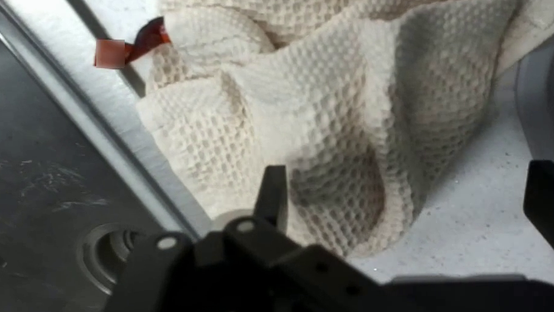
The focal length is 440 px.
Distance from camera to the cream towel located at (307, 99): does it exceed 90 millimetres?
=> Yes.
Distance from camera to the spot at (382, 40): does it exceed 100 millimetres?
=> Yes.
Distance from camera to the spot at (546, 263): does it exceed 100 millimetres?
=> Yes.
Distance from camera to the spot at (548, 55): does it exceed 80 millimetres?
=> Yes.
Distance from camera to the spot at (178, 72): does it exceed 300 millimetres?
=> No.
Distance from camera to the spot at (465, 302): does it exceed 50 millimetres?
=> Yes.
